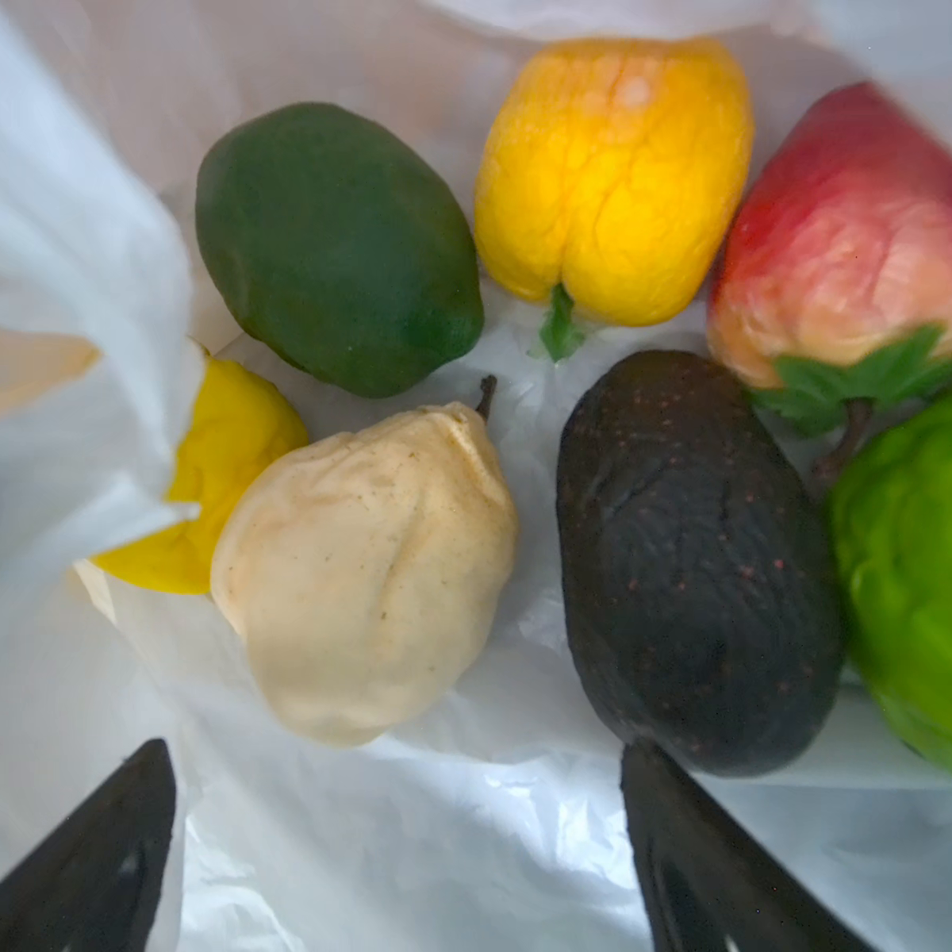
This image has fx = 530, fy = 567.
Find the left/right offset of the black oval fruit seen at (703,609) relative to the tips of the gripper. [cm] Estimate: 5.5 centimetres right.
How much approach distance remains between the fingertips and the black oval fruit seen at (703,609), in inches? About 0.6 inches along the axis.
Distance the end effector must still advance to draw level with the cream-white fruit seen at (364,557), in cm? 2.6 centimetres forward.
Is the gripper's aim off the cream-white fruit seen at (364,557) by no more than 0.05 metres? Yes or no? yes
